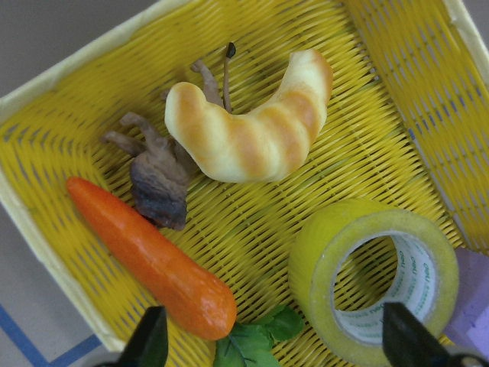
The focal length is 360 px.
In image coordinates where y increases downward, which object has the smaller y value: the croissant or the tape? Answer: The croissant
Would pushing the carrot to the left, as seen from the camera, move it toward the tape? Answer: No
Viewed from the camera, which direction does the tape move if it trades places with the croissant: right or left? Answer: Left
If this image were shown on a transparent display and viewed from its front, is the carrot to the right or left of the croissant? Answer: Left
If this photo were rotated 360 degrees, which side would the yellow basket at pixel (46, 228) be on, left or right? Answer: Left
